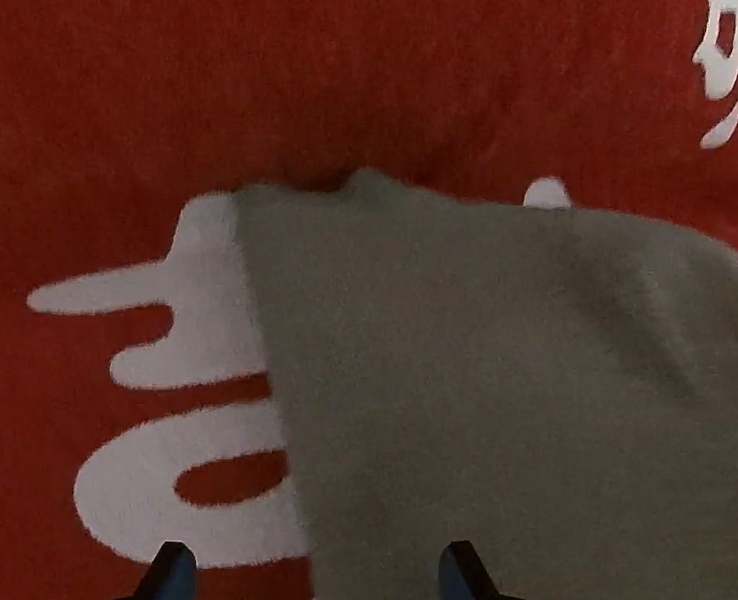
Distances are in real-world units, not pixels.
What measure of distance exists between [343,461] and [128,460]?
8.2 centimetres

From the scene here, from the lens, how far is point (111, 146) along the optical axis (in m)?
0.171

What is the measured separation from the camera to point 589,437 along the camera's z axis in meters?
0.184

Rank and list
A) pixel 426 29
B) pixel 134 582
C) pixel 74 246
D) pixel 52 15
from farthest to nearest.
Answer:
pixel 74 246 → pixel 426 29 → pixel 134 582 → pixel 52 15

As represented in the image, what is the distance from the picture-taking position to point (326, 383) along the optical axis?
0.629ft

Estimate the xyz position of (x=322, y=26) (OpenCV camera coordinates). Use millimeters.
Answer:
(-13, -98, 162)

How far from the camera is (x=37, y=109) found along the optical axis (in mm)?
143

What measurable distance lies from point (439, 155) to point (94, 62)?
0.153 metres

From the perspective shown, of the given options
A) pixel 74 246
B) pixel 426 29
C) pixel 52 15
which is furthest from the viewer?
pixel 74 246

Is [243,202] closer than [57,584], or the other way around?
[57,584]

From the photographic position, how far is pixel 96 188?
185 mm

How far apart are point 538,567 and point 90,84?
0.740ft

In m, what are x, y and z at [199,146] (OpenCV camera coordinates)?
(-0.065, -0.063, 0.190)

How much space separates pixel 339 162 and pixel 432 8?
82 millimetres

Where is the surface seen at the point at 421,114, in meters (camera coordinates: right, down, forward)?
(0.023, -0.080, 0.210)

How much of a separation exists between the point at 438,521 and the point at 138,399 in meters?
0.125

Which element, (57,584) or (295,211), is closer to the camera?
(57,584)

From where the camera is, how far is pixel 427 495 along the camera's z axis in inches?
6.60

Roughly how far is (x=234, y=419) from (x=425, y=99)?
15.1 centimetres

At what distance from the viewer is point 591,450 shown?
0.180m

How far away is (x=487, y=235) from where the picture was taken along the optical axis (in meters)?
0.231

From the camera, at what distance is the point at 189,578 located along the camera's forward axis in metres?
0.096

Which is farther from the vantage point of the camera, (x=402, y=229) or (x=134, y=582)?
(x=402, y=229)
